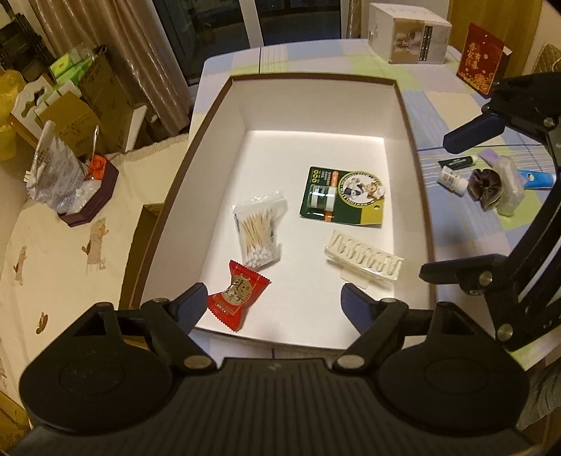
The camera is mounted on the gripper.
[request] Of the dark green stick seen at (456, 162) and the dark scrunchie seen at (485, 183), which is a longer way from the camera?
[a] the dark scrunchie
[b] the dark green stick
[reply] [b]
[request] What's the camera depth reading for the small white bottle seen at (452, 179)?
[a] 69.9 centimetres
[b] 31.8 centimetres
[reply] [b]
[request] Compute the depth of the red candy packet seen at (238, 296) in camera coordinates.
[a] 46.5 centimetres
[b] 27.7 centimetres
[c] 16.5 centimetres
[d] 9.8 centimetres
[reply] [b]
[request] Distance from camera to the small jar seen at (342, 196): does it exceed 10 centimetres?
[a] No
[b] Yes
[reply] [b]
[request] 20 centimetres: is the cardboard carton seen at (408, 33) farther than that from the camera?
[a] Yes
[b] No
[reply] [a]
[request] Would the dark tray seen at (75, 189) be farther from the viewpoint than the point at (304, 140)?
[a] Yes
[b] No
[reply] [a]
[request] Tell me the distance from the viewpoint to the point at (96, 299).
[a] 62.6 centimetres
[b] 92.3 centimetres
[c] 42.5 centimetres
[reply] [a]
